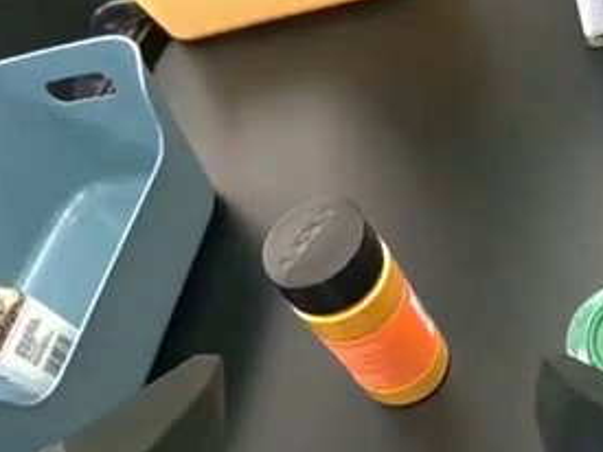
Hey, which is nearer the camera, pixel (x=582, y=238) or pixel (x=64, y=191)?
Pixel (x=582, y=238).
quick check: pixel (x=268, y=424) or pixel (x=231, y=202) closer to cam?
Pixel (x=268, y=424).
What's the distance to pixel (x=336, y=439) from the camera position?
13.7 inches.
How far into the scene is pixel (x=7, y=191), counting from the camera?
20.7 inches.
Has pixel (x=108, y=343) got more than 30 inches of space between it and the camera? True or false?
False.
